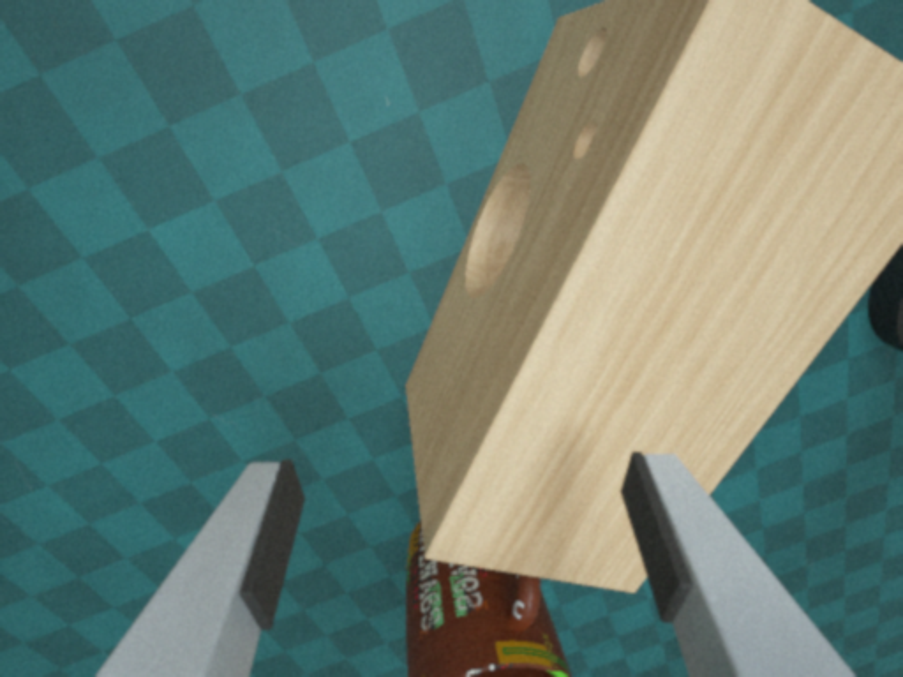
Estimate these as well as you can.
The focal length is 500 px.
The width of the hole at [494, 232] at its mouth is 2.0 inches.
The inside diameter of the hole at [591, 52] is 0.5 inches.
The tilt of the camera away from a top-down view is 28 deg.
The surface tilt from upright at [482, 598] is 1 deg.
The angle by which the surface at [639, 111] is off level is 90 deg.
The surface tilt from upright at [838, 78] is 90 deg.
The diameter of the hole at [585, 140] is 0.4 inches.
